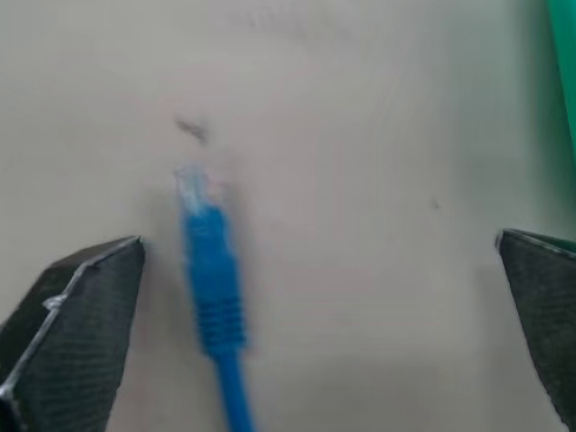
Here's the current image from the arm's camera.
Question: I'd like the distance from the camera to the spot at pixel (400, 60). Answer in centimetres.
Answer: 13.1 cm or so.

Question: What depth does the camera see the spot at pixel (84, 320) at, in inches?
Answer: 2.8 in, roughly.

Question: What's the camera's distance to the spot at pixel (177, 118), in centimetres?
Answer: The spot at pixel (177, 118) sits about 11.3 cm away.

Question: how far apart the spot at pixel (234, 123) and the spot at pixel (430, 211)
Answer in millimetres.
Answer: I get 55 mm.

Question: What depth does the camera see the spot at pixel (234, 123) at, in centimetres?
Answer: Roughly 11.6 cm from the viewpoint.

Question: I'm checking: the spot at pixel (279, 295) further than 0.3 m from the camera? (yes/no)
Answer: no

